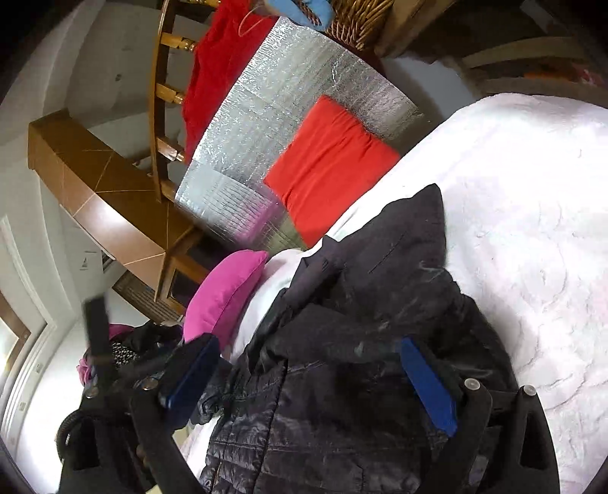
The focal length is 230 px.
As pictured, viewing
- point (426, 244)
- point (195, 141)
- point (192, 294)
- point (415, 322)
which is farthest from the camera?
point (192, 294)

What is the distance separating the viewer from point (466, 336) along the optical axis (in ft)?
0.397

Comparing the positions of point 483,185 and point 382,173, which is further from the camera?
point 382,173

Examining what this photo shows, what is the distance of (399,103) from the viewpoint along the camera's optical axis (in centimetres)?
60.5

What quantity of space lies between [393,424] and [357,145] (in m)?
0.653

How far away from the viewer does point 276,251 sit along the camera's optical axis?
43.90 inches

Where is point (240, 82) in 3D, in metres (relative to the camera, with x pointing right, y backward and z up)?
(-0.246, -0.626, 0.667)

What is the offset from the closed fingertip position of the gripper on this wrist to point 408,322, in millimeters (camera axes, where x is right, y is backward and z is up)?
(70, -23, -3)

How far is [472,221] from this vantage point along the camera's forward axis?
0.626 ft

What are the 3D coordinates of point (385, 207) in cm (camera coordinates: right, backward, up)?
(11.0, -31.4, 8.4)

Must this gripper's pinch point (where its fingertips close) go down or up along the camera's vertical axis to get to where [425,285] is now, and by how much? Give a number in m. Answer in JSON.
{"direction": "up", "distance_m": 0.022}

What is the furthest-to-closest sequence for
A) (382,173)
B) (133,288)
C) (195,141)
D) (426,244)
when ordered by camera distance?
(133,288), (195,141), (382,173), (426,244)

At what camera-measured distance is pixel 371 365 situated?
0.181 meters

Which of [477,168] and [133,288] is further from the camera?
[133,288]

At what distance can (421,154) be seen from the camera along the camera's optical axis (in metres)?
0.392

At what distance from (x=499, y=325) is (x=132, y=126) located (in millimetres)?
3345

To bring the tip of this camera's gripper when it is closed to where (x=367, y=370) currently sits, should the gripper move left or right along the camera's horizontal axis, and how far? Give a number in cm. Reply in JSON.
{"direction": "right", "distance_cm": 5.0}

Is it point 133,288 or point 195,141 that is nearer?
point 195,141

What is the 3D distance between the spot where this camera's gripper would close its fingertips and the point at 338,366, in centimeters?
11.6

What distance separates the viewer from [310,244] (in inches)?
28.32

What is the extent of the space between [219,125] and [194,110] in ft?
0.486

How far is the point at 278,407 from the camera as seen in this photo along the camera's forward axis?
259mm

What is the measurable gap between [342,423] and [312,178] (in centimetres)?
67.5

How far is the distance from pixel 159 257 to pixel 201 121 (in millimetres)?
651

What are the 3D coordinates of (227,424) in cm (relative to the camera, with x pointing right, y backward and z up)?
(-15.8, -36.3, -31.1)

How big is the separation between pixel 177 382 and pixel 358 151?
26.18 inches

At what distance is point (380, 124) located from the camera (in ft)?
2.205
